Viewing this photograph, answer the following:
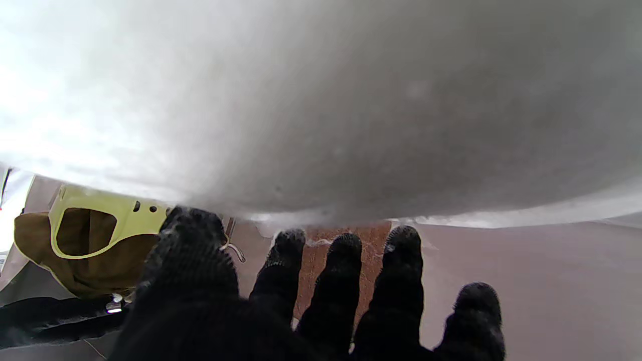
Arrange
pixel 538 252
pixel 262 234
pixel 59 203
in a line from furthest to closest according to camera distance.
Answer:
1. pixel 262 234
2. pixel 538 252
3. pixel 59 203

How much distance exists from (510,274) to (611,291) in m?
0.11

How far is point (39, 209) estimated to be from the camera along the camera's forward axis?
0.80m

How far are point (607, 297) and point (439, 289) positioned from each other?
7.72 inches

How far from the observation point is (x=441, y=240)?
0.41 m

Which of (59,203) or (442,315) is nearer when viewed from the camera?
(59,203)

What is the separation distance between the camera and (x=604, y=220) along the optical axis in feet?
1.16

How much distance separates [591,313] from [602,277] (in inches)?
1.86

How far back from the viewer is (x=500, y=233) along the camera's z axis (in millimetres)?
390

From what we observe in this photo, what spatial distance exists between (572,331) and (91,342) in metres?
0.92

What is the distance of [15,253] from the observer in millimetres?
776

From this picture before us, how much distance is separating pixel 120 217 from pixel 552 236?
552 mm

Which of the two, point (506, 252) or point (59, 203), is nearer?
point (59, 203)

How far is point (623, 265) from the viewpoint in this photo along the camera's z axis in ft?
1.11

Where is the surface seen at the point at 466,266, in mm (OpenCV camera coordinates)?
(218, 108, 393)

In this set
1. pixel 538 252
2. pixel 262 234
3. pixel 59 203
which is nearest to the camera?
pixel 59 203

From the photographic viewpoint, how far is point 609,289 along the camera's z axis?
0.34 metres

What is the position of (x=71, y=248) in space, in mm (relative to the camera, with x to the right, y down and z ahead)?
(-291, 68, 323)

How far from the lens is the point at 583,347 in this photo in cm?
33.2

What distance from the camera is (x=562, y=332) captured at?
34.2 cm

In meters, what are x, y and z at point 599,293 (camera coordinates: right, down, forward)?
(0.360, 0.129, 0.340)

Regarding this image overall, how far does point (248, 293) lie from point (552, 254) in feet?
1.57
